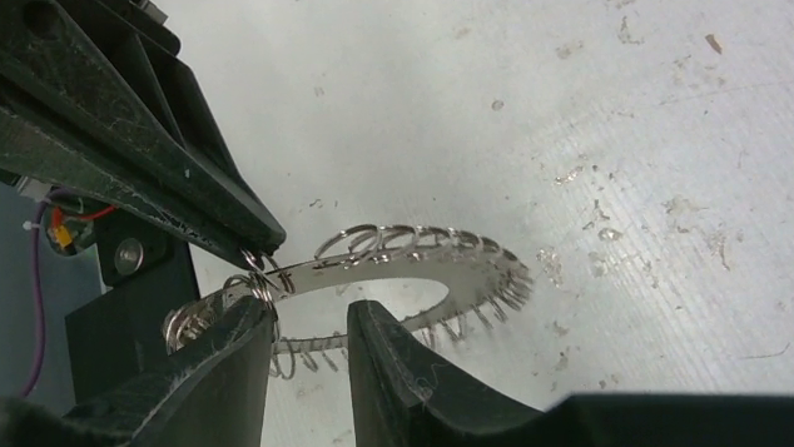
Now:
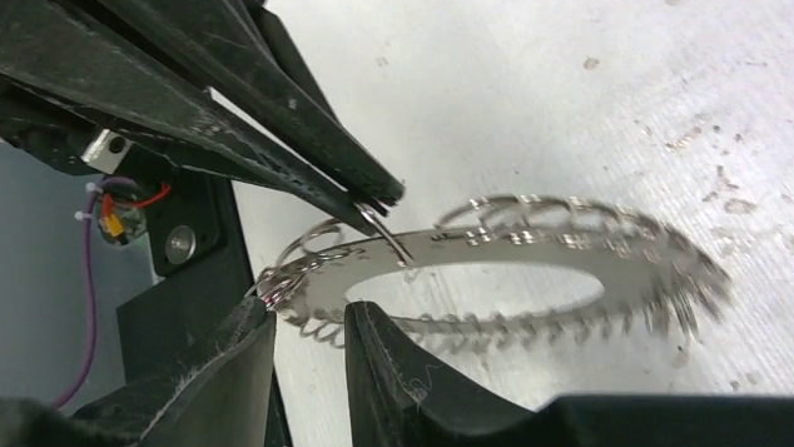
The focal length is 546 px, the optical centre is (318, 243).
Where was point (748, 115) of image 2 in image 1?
[618, 158]
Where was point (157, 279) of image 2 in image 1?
[105, 289]
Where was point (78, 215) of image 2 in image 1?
[26, 225]
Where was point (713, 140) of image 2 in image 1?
[591, 178]
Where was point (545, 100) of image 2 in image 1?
[459, 135]
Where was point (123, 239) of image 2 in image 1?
[71, 250]
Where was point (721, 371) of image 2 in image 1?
[593, 372]
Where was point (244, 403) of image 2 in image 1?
on the gripper
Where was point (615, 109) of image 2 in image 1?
[516, 146]
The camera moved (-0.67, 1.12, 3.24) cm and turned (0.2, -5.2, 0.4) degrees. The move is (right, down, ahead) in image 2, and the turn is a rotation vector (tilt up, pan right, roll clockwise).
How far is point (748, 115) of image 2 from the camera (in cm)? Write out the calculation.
In image 1: (618, 158)
Lens distortion: small
Corrected for the turn = (618, 158) rotated by (-0.2, 5.2, -0.4) degrees = (685, 153)
Parallax in x = 685 - 748 = -63 px
Pixels from centre = 685 - 318 = 367 px
Depth = (focal length * move right - pixels from centre * move ahead) / parallax = (546 * (-0.67) - 367 * 3.24) / (-63) = (-365.82 - 1189.08) / (-63) = -1554.9 / (-63) = 24.7 cm
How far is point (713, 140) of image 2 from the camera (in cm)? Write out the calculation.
In image 1: (591, 178)
Lens distortion: small
Corrected for the turn = (591, 178) rotated by (-0.2, 5.2, -0.4) degrees = (655, 174)
Parallax in x = 655 - 713 = -58 px
Pixels from centre = 655 - 318 = 337 px
Depth = (focal length * move right - pixels from centre * move ahead) / parallax = (546 * (-0.67) - 337 * 3.24) / (-58) = (-365.82 - 1091.88) / (-58) = -1457.7 / (-58) = 25.1 cm
